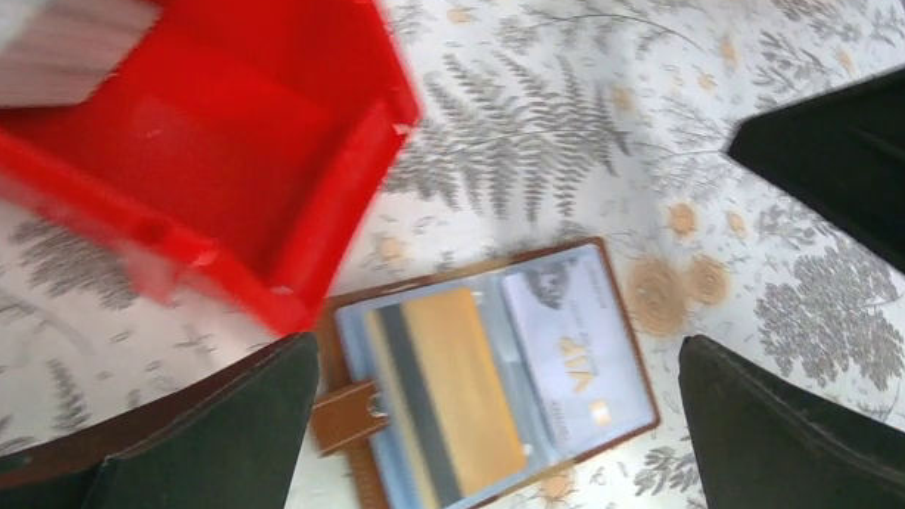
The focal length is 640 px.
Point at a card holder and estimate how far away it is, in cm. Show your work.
Location: (465, 409)
Edge pixels: (438, 274), (509, 493)
Apparent size = √((509 − 438)² + (493 − 274)²) = 230 px
Real size ≈ 10.0 cm
Depth = focal length × real size / apparent size = 640 × 10.0 / 230 = 27.8 cm
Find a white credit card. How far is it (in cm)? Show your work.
Location: (590, 379)
Edge pixels: (546, 257), (610, 439)
Apparent size = √((610 − 546)² + (439 − 257)²) = 193 px
Real size ≈ 9.3 cm
Depth = focal length × real size / apparent size = 640 × 9.3 / 193 = 30.8 cm
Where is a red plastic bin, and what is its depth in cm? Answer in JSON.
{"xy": [217, 164], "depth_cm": 26.1}
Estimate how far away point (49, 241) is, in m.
0.229
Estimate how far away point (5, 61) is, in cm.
17.6
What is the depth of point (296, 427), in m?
0.136
